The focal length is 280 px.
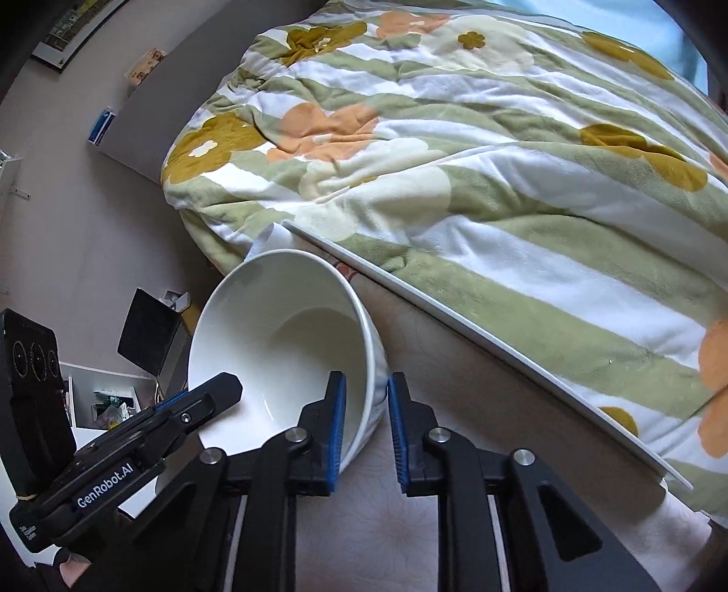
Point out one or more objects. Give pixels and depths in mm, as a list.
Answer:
- bowl (282, 337): 165 mm

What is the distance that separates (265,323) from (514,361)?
0.444 ft

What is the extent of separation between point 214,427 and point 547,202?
15.45 inches

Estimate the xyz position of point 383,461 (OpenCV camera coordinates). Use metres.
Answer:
(0.010, 0.079, 0.131)

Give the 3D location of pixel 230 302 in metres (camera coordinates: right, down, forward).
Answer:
(-0.075, -0.005, 0.142)

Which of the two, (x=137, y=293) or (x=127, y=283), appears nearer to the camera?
(x=137, y=293)

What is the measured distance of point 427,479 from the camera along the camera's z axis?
0.063m

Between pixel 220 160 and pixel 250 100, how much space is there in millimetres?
273

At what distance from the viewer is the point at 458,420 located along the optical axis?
0.393ft

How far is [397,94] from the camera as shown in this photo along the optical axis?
45.2cm

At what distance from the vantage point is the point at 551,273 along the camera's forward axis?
10.51 inches

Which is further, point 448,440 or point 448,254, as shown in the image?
point 448,254

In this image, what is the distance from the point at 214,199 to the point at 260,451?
20.06 inches

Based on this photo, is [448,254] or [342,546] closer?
[342,546]

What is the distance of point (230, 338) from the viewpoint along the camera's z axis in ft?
0.494

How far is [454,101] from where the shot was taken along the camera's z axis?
1.270 feet

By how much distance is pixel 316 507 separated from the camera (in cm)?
13.9

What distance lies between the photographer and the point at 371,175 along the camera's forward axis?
392mm
